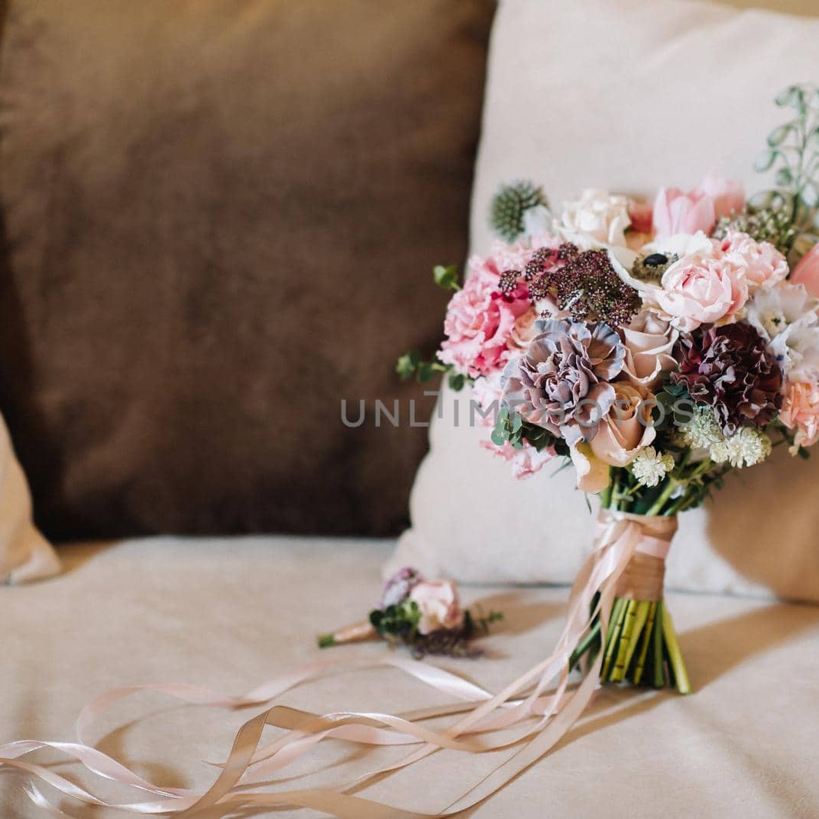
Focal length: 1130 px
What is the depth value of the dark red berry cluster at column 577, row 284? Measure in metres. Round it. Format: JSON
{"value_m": 0.64}
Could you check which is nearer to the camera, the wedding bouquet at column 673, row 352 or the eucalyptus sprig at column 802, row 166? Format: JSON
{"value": "wedding bouquet"}
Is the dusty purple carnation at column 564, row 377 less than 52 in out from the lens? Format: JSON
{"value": true}
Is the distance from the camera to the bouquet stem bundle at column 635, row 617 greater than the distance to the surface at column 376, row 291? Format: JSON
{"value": false}
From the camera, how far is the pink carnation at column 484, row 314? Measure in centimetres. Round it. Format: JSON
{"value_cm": 67}
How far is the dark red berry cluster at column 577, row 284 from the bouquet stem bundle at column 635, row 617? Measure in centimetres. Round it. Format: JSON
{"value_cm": 22}
